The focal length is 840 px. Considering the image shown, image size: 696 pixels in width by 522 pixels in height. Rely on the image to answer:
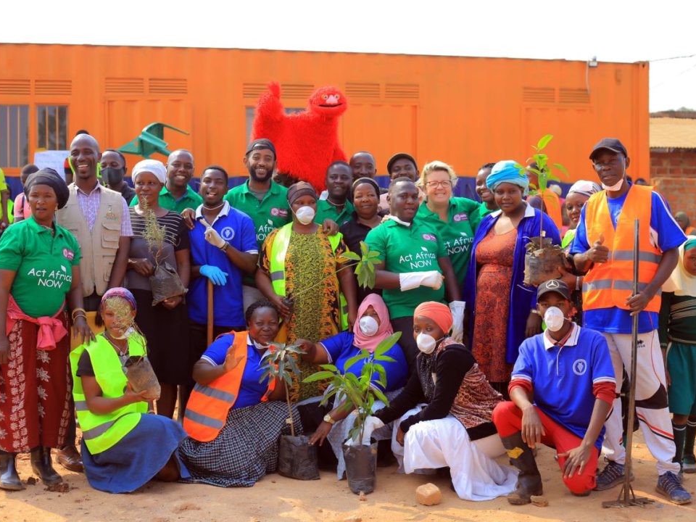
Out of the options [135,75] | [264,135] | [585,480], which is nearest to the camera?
[585,480]

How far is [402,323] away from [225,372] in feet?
4.01

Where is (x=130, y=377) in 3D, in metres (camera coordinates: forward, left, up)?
(4.88, 1.27, -0.68)

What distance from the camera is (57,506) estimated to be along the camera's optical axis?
15.4ft

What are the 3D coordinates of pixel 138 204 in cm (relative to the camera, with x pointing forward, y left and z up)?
(572, 144, 39)

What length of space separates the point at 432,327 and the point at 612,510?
4.67ft

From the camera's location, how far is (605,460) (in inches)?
207

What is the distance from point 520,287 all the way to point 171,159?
2.75 metres

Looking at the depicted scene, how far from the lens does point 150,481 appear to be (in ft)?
16.8

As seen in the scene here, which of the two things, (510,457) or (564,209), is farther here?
(564,209)

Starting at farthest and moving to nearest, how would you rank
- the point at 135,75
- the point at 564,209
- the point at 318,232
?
the point at 135,75 → the point at 564,209 → the point at 318,232

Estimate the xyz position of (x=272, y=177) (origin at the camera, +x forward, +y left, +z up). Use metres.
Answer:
(6.59, 0.60, 0.65)

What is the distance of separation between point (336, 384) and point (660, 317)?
2205 millimetres

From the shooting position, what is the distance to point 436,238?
5834 mm

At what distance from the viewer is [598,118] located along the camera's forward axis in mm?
14966

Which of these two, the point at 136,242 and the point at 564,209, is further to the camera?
the point at 564,209

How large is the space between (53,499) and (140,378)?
0.84 m

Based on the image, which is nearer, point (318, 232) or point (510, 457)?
point (510, 457)

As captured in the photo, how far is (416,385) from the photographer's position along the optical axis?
17.1ft

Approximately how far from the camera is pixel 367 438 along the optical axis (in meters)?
5.14

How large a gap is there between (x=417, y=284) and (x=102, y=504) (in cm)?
236

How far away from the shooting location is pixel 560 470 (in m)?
5.36

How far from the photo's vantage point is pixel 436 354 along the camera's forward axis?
199 inches
